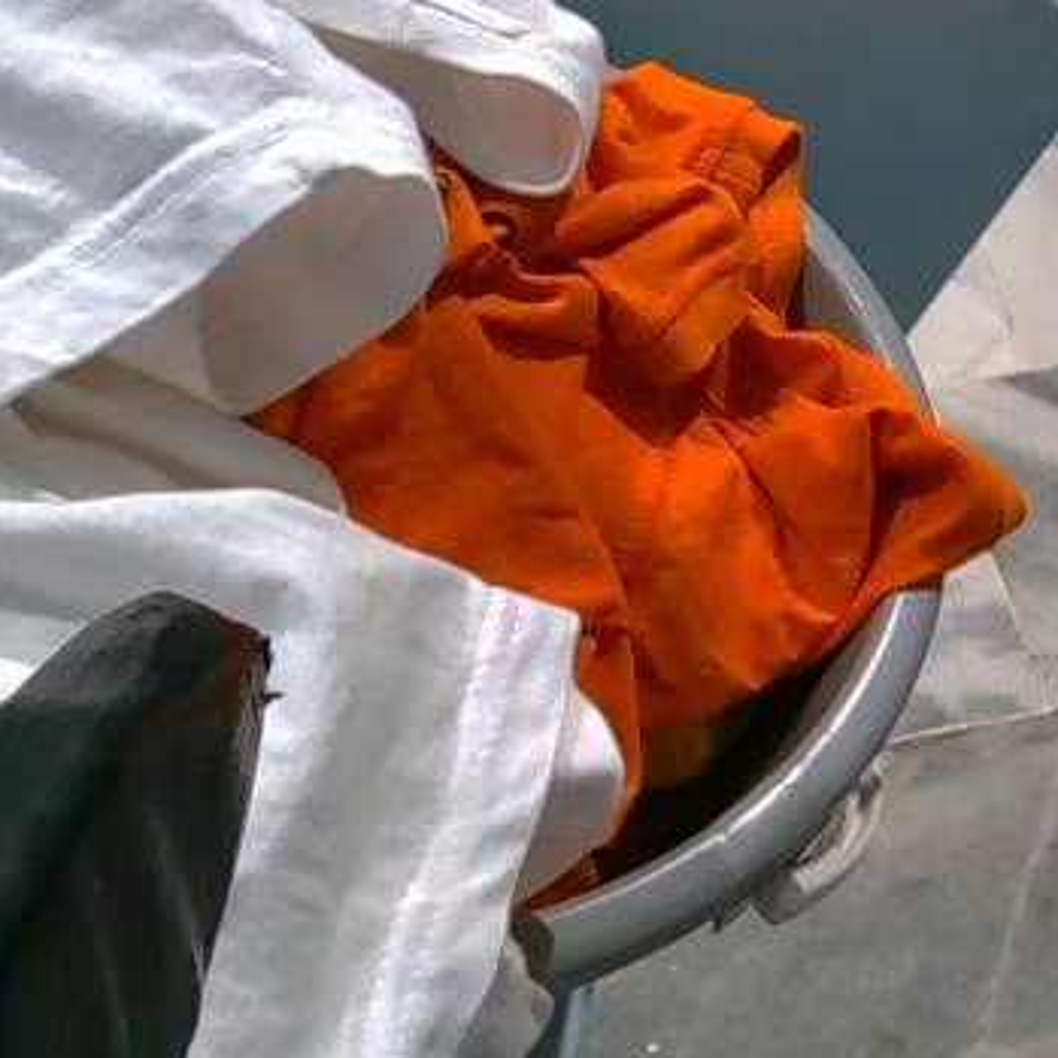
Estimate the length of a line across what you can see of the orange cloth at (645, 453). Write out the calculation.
Physical span: about 14.8 cm
Endpoints: (448, 164), (793, 669)
Apparent span = sqrt((793 - 448)^2 + (669 - 164)^2) = 612 px
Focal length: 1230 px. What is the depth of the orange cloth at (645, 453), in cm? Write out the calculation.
Distance = focal length * physical span / apparent span = 1230 * 14.8 / 612 = 29.7 cm
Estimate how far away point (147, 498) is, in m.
0.192
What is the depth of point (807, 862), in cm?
28.1
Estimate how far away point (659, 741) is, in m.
0.312
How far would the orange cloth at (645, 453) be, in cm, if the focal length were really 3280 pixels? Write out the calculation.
Distance = focal length * physical span / apparent span = 3280 * 14.8 / 612 = 79.3 cm
